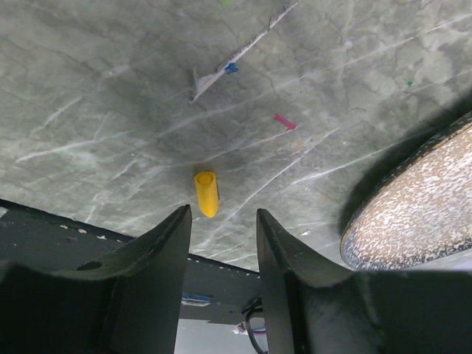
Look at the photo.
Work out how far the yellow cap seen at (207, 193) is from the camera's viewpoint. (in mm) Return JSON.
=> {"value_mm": 171}
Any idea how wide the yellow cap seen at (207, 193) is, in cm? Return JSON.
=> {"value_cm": 1.3}
